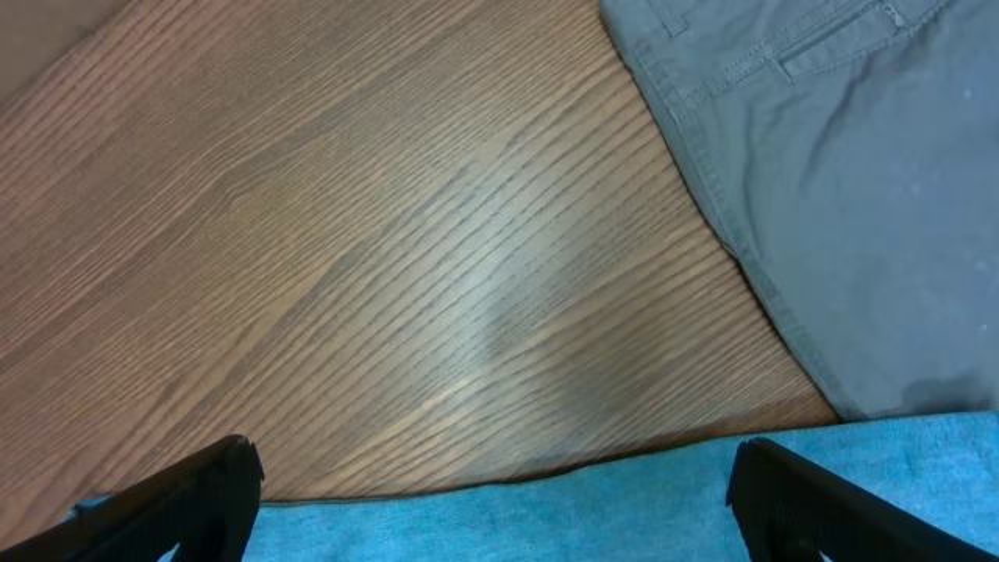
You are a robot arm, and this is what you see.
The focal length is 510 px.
**How far left/right must the TCP travel to sit in line with the denim at pixel (823, 99)?**
Right: 204 millimeters.

**fingertips to the back pocket, full move in tool frame pls**
Right: 230 millimeters / up: 87 millimeters / forward: 277 millimeters.

**gripper cam: up or down to line up with the denim at pixel (823, 99)?**
Up.

